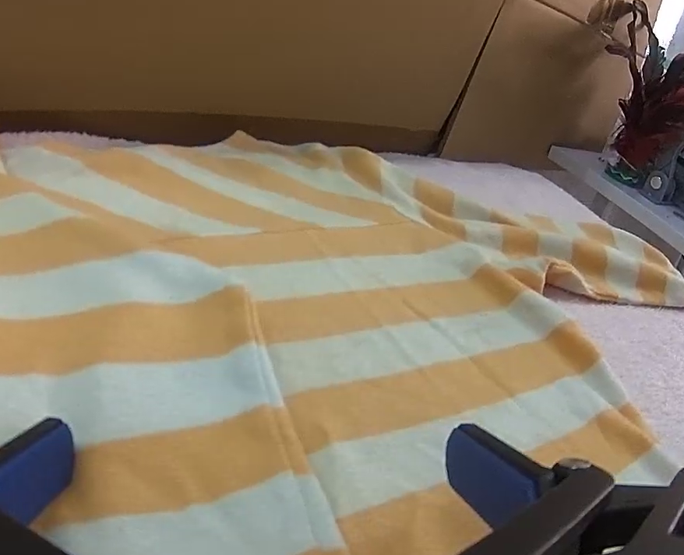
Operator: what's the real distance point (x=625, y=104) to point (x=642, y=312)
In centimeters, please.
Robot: 29.5 centimeters.
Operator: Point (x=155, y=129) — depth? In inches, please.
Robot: 13.5 inches.
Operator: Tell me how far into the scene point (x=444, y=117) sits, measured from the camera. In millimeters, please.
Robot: 462 millimeters.
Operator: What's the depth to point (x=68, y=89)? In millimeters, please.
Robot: 294 millimeters.
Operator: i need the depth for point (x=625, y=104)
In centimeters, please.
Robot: 52.5 centimeters.
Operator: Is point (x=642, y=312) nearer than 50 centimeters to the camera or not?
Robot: Yes.
